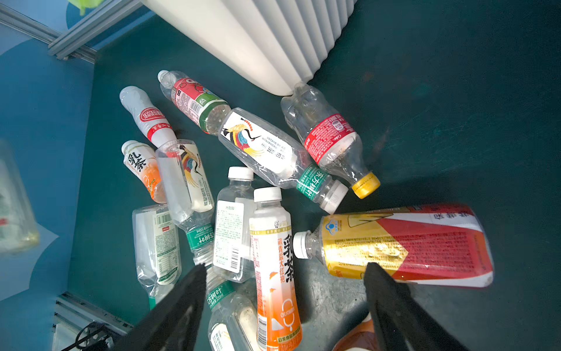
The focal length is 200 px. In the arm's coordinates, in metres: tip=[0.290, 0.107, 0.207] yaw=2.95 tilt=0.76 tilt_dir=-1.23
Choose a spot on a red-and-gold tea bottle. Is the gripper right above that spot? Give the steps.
Red-and-gold tea bottle: pixel (410, 243)
Where the gripper would land: (334, 229)
Offset right in the image ≈ 0.070 m
Offset up in the image ≈ -0.007 m
Image right, in the arm's axes = (cos(yaw), sin(yaw)) = (cos(2.95), sin(2.95)) = (-0.982, 0.190)
Image up, in the arm's axes = (-sin(yaw), cos(yaw)) = (-0.190, -0.982)
Move = offset right · image right + offset up · image up = 0.070 · (-0.982, 0.190) + (-0.007) · (-0.190, -0.982) = (-0.067, 0.020) m
New position = tip + move = (0.290, 0.107) + (-0.067, 0.020) = (0.223, 0.127) m
Distance to move = √((-0.067)² + 0.020²) = 0.070 m
Lined up (within 0.02 m)? 0.070 ≥ 0.02, so no
